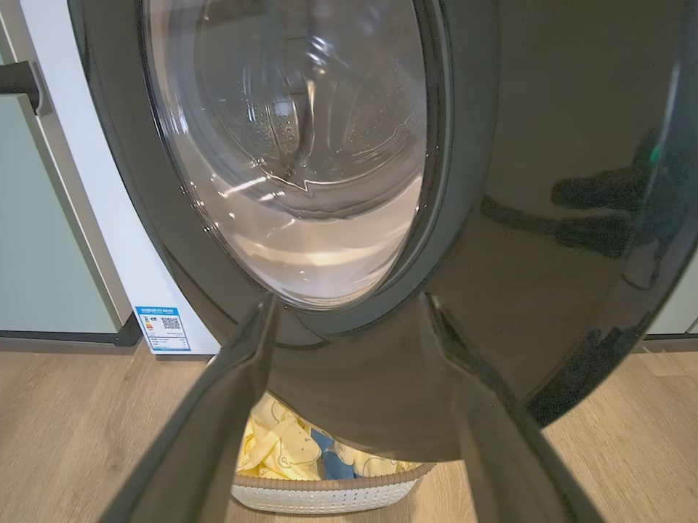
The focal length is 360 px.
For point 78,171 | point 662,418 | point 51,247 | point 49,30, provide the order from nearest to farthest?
1. point 49,30
2. point 78,171
3. point 51,247
4. point 662,418

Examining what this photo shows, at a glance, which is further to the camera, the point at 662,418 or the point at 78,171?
the point at 662,418

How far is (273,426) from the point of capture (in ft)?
1.485

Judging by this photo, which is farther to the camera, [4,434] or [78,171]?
[4,434]

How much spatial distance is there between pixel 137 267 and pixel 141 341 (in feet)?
0.841

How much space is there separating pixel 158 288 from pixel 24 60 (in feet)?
1.037

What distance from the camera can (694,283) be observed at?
58.7 cm

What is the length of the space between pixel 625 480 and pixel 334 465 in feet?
1.463

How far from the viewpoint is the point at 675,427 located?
0.595 metres

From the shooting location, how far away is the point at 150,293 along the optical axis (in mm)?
541

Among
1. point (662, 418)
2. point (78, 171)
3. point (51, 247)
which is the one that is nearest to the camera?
point (78, 171)

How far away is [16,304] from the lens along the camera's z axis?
54.7 cm

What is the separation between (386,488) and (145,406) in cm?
42.8

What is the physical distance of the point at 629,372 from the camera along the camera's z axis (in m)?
0.693

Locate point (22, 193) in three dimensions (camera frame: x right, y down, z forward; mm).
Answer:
(-410, -85, 431)

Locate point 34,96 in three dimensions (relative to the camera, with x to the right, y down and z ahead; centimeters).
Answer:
(-34.1, -17.9, 36.7)

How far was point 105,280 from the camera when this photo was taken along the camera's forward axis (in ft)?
1.738

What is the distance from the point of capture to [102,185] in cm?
42.8

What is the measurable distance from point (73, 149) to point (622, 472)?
878 mm

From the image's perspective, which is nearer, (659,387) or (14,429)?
(14,429)

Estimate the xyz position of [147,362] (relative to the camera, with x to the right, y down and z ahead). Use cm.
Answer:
(-37.2, 18.7, 66.1)

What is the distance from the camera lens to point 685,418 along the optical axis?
61.0 cm

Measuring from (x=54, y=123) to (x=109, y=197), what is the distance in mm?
98
